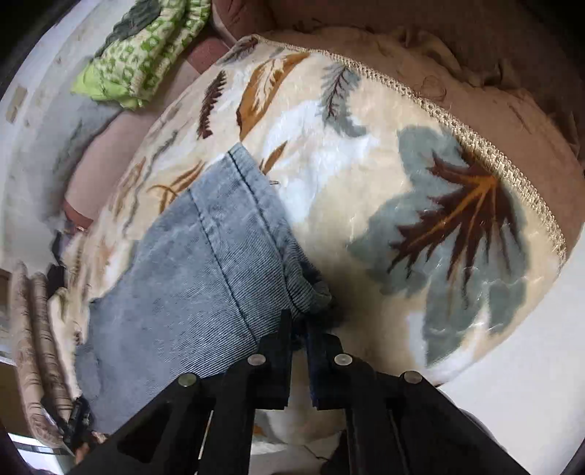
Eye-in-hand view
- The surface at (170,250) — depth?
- Roughly 20.1 cm from the viewpoint.
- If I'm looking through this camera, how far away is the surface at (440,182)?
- Estimated at 11.4 cm.
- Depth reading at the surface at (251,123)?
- About 21.6 cm.
